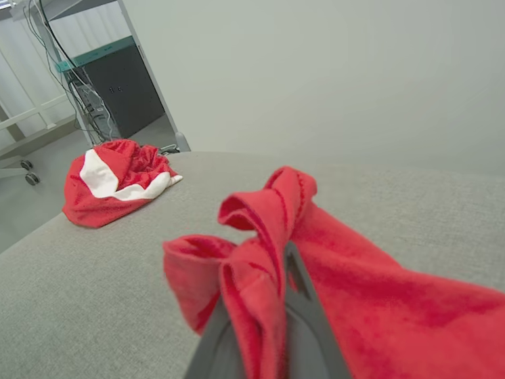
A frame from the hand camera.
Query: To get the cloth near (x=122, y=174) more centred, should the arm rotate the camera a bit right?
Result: no
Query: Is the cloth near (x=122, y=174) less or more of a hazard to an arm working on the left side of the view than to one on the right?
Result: more
